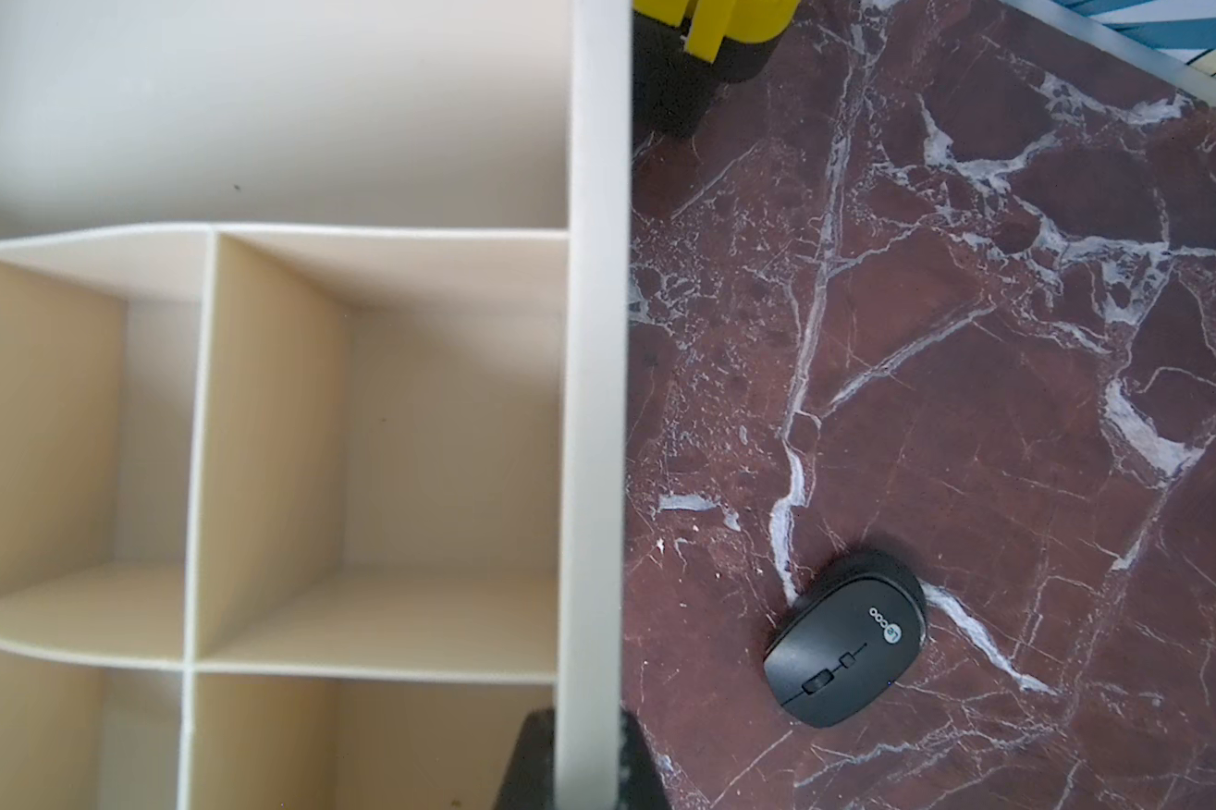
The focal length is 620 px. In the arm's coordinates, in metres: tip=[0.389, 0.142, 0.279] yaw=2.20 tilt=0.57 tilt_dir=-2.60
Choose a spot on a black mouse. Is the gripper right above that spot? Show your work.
Black mouse: at (846, 647)
Where the gripper would land: (552, 535)
Gap right in the picture ≈ 0.158 m
Gap up in the picture ≈ -0.051 m
Picture right, in the arm's axes = (cos(yaw), sin(yaw)) = (cos(2.20), sin(2.20)) = (-0.589, 0.808)
Picture up, in the arm's axes = (-sin(yaw), cos(yaw)) = (-0.808, -0.589)
Move = gap right × picture right + gap up × picture up = 0.158 × (-0.589, 0.808) + (-0.051) × (-0.808, -0.589) = (-0.052, 0.158) m
Target = tip + move = (0.389, 0.142) + (-0.052, 0.158) = (0.337, 0.300) m
Distance to move = √((-0.052)² + 0.158²) = 0.166 m
Lined up (within 0.02 m)? 0.166 ≥ 0.02, so no
